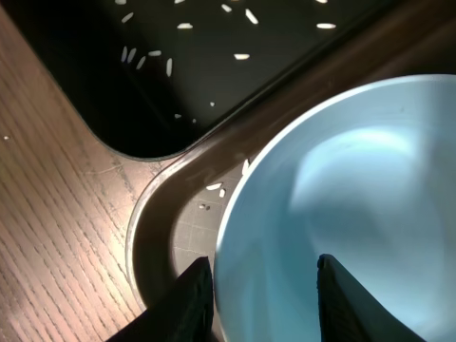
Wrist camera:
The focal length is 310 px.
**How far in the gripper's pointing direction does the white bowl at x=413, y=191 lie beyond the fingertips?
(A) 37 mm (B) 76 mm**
(A)

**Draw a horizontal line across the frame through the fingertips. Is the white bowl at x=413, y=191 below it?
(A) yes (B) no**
(B)

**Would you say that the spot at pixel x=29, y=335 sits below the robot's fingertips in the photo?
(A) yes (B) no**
(A)

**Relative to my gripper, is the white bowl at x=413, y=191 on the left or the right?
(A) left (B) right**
(B)

